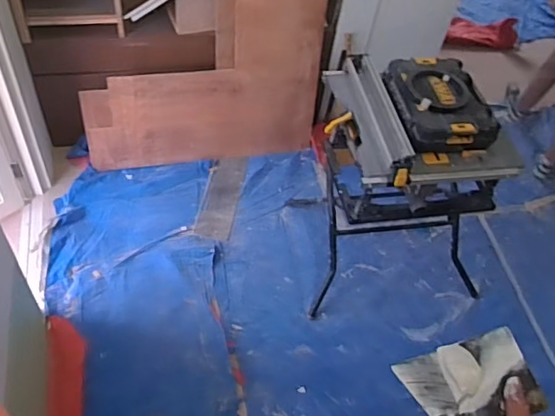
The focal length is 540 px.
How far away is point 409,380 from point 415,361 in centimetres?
2.4

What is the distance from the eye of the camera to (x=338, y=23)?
282.4 cm

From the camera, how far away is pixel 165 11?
263.7 centimetres

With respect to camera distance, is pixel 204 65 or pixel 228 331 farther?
pixel 204 65

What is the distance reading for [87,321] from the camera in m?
2.35

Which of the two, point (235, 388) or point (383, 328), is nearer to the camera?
point (235, 388)

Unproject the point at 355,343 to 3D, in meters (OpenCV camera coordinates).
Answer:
(0.334, 0.589, 2.314)

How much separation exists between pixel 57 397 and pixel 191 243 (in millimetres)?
940

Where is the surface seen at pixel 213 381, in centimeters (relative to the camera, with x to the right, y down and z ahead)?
(-26.8, 72.3, 219.5)

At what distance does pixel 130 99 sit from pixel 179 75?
0.928ft

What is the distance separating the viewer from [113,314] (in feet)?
7.82

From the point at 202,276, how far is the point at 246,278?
214 mm

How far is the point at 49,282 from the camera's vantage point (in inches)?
96.08

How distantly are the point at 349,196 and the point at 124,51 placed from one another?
133.4 cm

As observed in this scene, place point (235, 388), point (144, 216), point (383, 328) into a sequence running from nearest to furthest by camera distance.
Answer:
point (235, 388), point (383, 328), point (144, 216)

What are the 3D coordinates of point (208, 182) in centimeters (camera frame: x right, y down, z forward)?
(-38.4, -13.4, 294.2)

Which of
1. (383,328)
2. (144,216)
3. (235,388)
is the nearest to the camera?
(235,388)

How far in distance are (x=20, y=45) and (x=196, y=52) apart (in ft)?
2.69

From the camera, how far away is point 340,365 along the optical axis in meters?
2.27

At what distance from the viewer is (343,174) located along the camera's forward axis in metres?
2.32

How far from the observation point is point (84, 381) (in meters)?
2.16

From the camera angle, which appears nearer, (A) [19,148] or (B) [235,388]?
(B) [235,388]

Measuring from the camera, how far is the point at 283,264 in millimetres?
2673
